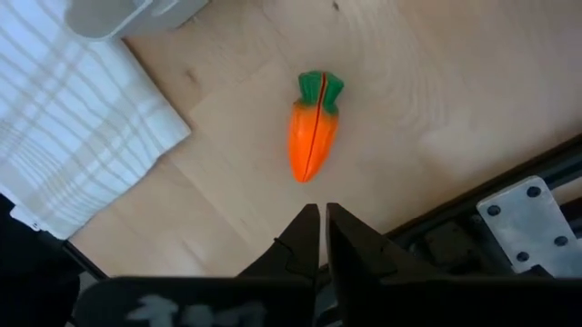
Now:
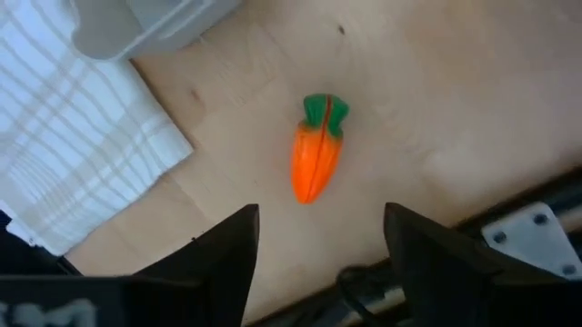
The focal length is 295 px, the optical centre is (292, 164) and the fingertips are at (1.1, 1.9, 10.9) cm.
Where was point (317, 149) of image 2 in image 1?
[312, 127]
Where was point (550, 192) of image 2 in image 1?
[545, 165]
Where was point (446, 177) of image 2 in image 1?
[443, 154]
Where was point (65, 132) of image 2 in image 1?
[62, 116]
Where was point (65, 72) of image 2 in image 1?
[60, 54]
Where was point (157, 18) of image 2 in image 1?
out of view
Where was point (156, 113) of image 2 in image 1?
[153, 95]
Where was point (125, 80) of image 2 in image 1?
[120, 60]
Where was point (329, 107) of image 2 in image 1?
[324, 84]
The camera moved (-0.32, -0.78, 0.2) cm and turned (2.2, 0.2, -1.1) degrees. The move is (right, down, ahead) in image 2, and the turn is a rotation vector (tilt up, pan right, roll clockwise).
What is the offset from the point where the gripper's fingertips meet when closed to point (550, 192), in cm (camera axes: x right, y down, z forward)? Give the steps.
In image 1: (545, 165)
Lens distortion: small
Without the rotation = (545, 165) rotated by (-2.2, -0.2, 1.1) degrees = (543, 181)
Shift in y = 181 − 192 = -11 px
Pixels from centre = 181 − 164 = 17 px
Depth = (focal length × move down − pixels from centre × move ahead) ÷ shift = (295 × (-0.78) − 17 × 0.2) ÷ (-11) = (-230.1 − 3.4) ÷ (-11) = -233.5 ÷ (-11) = 21.2 cm
Right of the camera ≈ 18.8 cm
Down from the camera ≈ 2.1 cm
From the fingertips = (right, down, depth) − fingertips = (18.8, 2.1, 21.2) − (1.1, 1.9, 10.9) = (17.7, 0.2, 10.3) cm
Between the fingers? no
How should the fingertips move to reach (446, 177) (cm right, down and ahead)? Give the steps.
In image 1: (443, 154)
Lens distortion: small
Without the rotation = (443, 154) rotated by (-2.2, -0.2, 1.1) degrees = (442, 168)
Shift in y = 168 − 177 = -9 px, too small to triangulate
Estimated depth ≈ 23.7 cm
Right of the camera = (x − centre x) × depth ÷ focal length = (446 − 292) × 23.7 ÷ 295 = 12.4 cm
Down from the camera = (y − centre y) × depth ÷ focal length = (177 − 164) × 23.7 ÷ 295 = 1.0 cm
From the fingertips = (right, down, depth) − fingertips = (12.4, 1.0, 23.7) − (1.1, 1.9, 10.9) = (11.3, -0.9, 12.8) cm
Between the fingers? no
